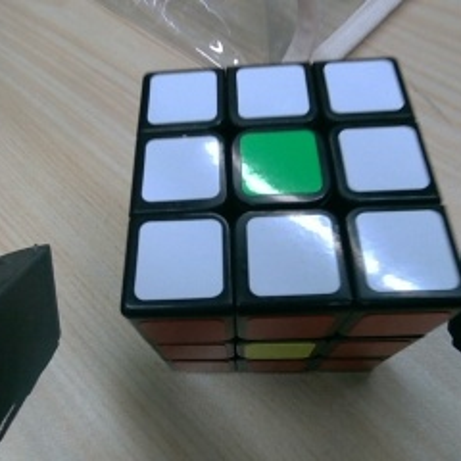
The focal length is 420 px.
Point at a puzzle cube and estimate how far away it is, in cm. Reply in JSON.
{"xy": [292, 269], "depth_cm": 6.8}
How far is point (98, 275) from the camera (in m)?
0.13
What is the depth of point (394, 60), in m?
0.09
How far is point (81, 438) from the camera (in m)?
0.11
